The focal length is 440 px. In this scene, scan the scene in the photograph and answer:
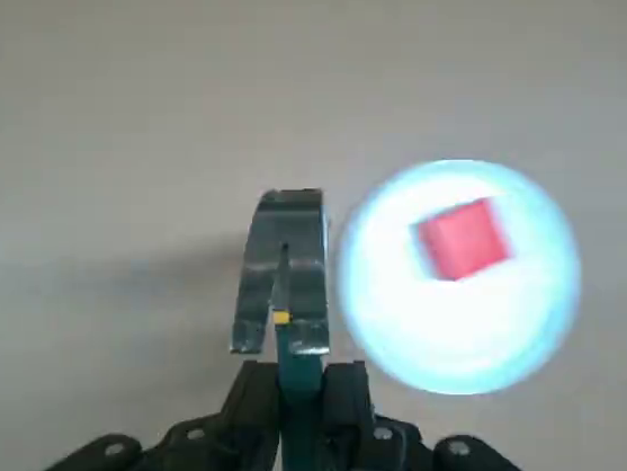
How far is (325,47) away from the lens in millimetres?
354

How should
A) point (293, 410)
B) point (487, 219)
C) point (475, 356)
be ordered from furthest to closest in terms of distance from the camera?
point (475, 356) > point (487, 219) > point (293, 410)

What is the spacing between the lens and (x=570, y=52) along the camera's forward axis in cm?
35.8

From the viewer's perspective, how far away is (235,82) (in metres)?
0.35

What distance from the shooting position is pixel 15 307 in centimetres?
34.4

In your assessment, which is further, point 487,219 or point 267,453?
point 487,219

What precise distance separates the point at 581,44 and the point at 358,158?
0.21 meters

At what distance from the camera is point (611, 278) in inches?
13.96

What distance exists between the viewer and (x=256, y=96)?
0.35m

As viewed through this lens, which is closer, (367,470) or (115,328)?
(367,470)

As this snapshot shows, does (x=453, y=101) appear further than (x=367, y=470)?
Yes

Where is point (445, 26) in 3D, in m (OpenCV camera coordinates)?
(0.109, -0.172, 0.356)

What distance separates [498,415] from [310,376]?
29.8cm

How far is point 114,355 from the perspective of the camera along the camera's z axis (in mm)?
345

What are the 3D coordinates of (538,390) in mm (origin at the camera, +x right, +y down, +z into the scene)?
(188, 129, 351)

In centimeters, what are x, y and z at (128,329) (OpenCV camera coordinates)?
(-14.5, 7.4, 34.6)

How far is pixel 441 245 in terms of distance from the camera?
1.051 feet

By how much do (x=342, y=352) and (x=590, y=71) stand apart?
12.35 inches

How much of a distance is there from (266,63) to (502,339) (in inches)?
11.58

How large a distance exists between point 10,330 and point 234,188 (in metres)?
0.20

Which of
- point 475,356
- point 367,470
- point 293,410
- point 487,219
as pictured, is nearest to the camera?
point 367,470

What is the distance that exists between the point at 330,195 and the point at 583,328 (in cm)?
24.0

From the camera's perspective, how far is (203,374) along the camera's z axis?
0.35m
